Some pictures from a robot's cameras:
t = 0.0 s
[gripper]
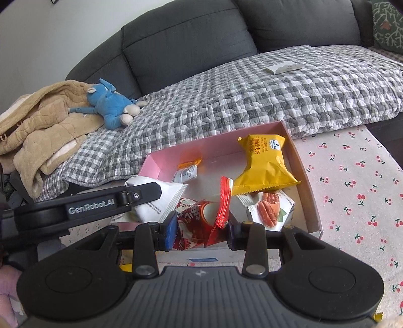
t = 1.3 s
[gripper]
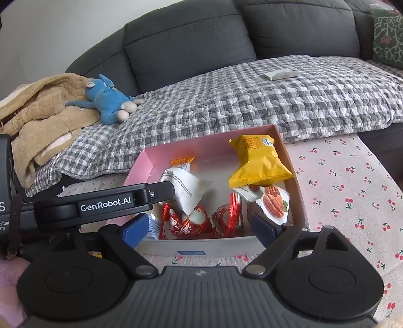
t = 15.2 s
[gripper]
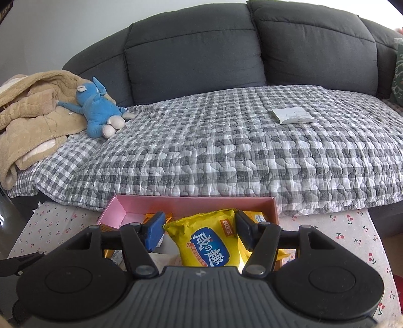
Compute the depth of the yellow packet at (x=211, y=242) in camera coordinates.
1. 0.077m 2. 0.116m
2. 0.116m
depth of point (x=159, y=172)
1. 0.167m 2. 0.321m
2. 0.321m
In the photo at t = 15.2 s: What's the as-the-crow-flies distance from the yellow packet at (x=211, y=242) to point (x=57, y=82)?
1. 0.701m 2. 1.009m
2. 1.009m
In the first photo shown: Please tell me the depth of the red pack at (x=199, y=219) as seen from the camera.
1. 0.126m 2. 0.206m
1. 0.126m
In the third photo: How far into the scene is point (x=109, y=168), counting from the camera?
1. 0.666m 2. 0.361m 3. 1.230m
2. 0.361m
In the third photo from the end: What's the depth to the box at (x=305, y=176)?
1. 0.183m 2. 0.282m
1. 0.183m
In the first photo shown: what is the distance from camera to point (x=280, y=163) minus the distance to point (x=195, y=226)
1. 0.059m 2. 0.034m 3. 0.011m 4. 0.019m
1. 0.059m
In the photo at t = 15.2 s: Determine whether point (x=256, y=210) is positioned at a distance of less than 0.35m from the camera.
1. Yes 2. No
1. Yes
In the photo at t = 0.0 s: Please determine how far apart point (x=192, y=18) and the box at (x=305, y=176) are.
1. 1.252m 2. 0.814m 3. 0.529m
2. 0.814m
